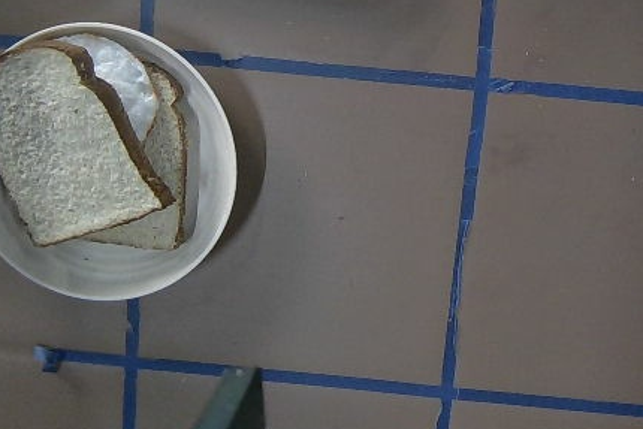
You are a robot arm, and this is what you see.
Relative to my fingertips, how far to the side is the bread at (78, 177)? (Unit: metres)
Roughly 0.248 m to the left for the bread at (78, 177).
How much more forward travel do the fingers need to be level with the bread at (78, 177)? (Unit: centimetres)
31.9 cm.
